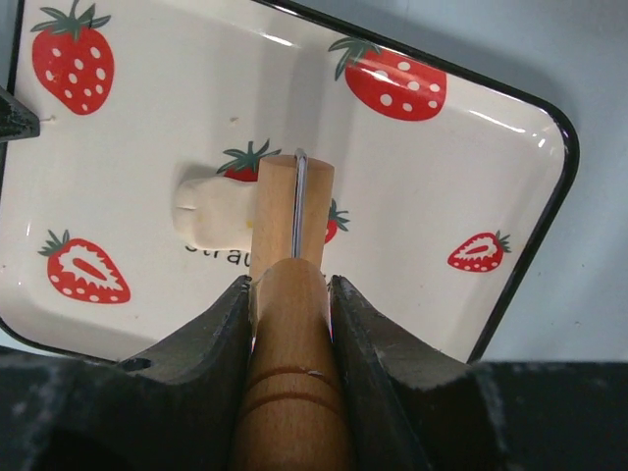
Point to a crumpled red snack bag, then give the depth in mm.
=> No crumpled red snack bag in view, so I can't say.
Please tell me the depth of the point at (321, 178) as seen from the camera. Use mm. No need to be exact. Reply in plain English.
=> It's 221 millimetres away.
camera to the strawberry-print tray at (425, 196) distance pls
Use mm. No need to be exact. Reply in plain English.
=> Roughly 296 millimetres.
